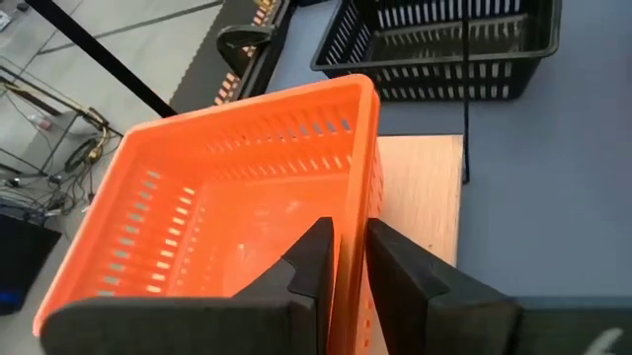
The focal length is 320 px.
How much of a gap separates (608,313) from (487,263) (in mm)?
164

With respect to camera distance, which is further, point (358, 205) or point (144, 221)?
point (144, 221)

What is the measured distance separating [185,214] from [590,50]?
293mm

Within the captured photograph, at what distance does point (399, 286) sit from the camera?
0.070 m

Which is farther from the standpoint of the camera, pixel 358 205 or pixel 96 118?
pixel 96 118

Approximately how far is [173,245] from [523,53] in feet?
0.763

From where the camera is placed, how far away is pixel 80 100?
251.1 centimetres

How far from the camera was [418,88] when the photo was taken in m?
0.233

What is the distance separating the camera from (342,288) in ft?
0.304

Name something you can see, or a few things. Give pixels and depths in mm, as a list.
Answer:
- wooden board (420, 187): 172 mm

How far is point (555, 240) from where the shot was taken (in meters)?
0.173

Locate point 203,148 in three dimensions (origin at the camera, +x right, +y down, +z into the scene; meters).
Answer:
(-0.068, -0.019, 0.189)

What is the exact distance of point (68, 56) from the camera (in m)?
3.124

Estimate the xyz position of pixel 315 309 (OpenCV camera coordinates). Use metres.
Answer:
(-0.001, 0.025, 0.061)

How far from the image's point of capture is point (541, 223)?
180mm

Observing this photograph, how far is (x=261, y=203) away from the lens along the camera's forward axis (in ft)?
0.635

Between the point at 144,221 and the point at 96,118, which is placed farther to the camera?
the point at 96,118

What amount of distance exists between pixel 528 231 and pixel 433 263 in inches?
5.64
